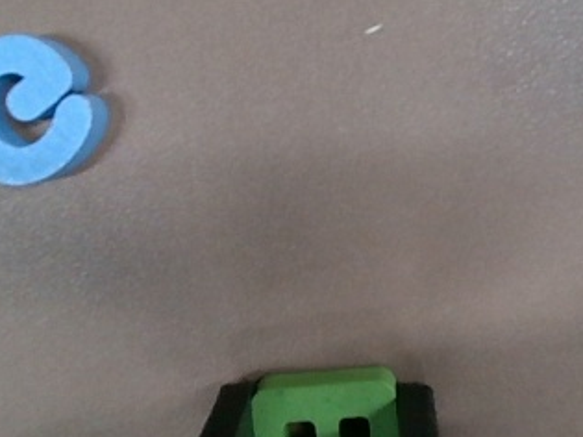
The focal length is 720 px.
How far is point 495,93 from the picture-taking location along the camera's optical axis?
14.8 cm

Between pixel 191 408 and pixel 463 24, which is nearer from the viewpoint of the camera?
pixel 463 24

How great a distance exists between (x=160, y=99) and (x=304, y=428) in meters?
0.08

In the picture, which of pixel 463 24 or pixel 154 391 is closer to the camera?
pixel 463 24

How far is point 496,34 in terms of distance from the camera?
146 mm

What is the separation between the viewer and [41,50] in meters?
0.15

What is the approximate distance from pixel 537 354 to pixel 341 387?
0.143 ft

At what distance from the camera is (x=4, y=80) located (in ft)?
0.52

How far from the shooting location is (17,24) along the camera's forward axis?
164 mm

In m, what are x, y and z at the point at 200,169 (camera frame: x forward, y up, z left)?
(0.161, 0.011, 0.020)

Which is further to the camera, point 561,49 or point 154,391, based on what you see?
point 154,391

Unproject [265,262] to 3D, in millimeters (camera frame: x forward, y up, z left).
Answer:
(161, -9, 5)

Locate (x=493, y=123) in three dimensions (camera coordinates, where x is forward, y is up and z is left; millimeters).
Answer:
(149, 20, -43)

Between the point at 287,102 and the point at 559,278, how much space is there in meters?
0.07

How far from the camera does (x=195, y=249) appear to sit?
0.537 ft

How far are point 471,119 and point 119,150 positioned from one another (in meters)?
0.08

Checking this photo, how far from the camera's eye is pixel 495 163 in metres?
0.15

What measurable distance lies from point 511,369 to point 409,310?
0.03m

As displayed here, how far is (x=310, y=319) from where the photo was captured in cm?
16.1

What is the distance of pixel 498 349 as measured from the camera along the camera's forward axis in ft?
0.51

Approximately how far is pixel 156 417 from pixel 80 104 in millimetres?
72
